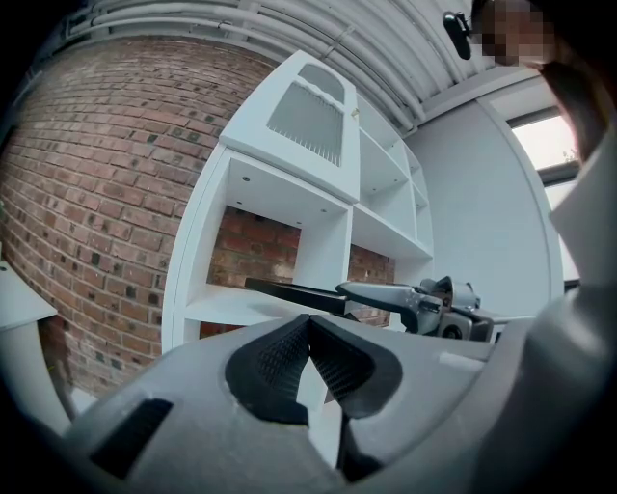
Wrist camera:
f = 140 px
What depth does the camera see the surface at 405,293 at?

124 millimetres

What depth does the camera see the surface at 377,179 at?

641 millimetres

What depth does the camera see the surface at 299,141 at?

262 millimetres

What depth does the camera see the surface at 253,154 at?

212 millimetres

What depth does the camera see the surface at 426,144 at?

987 millimetres

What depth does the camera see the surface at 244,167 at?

220 millimetres

